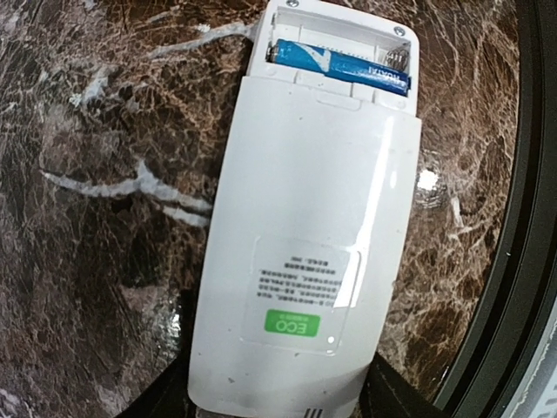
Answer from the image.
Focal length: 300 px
the surface at (341, 192) camera distance = 3.0 in
viewer distance to the surface at (98, 52) = 3.6 in
real distance the surface at (211, 146) to the surface at (451, 248) = 3.7 in
the surface at (341, 192) to the surface at (197, 124) straight line = 2.0 in
the surface at (211, 146) range from camera = 3.7 in
measured depth of the surface at (197, 124) = 3.7 in
Distance (the surface at (98, 52), the surface at (434, 207)) = 5.5 in
the surface at (318, 68) depth = 3.1 in
